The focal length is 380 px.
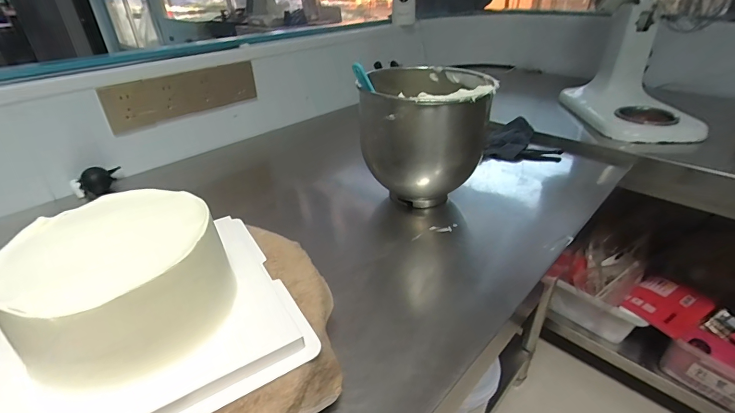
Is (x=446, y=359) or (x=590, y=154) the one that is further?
(x=590, y=154)

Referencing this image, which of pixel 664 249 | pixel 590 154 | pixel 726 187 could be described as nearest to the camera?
pixel 726 187

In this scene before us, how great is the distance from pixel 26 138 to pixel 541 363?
1482mm

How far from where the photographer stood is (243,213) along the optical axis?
3.532 ft

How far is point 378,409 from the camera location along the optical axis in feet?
1.22

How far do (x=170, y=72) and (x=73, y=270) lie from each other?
0.68 metres

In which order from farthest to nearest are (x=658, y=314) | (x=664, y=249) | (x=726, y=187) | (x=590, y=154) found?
(x=664, y=249) → (x=658, y=314) → (x=590, y=154) → (x=726, y=187)

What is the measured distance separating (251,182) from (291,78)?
31.2cm

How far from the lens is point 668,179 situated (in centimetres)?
78.0

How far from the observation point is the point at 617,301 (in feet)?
3.52

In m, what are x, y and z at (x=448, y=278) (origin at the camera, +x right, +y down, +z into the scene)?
(0.145, 0.130, 0.673)

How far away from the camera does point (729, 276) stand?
108.8 cm

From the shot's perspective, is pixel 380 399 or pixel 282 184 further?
pixel 282 184

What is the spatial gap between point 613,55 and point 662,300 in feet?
2.31

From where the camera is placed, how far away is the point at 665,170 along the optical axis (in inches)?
30.45

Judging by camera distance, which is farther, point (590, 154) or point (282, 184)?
point (282, 184)

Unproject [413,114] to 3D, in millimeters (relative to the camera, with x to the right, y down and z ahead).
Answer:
(70, -139, 565)

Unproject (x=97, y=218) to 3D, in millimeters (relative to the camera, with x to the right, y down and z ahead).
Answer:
(-229, 10, 319)

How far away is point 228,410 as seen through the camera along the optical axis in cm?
26.7

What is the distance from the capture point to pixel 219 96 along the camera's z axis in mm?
912

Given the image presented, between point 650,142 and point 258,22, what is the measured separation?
2162mm

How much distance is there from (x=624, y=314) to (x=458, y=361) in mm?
893

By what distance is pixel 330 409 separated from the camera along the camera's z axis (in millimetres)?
366
